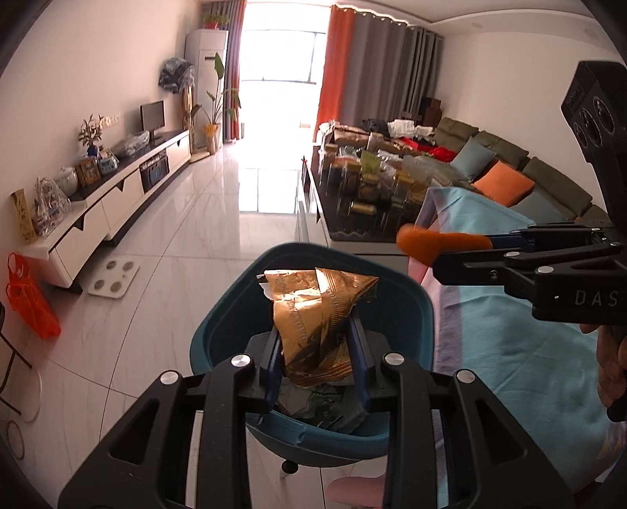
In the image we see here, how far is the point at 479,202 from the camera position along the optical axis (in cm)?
36.4

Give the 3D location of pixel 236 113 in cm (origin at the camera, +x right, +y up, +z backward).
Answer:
(-115.8, 204.4, -291.6)

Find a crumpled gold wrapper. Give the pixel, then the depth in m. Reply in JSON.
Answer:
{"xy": [314, 313], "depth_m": 0.111}

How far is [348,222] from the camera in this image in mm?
914

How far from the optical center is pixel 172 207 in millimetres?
1619

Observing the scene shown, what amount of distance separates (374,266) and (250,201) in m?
1.711

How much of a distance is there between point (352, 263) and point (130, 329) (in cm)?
105.1

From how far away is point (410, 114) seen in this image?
3.019m

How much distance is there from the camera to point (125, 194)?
47.09 inches

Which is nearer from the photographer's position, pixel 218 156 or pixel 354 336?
pixel 354 336

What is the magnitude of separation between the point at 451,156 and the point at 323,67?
2.171 metres

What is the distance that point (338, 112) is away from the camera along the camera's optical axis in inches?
123.39

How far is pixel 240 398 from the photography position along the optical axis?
64mm

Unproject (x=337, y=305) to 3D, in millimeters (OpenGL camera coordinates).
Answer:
(11, -25, -115)

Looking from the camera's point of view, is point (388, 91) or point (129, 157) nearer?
point (129, 157)

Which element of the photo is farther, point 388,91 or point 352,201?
point 388,91

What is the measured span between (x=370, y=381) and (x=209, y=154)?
3194mm

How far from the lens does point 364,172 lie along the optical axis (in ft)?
3.525

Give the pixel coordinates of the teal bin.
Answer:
[415,309]
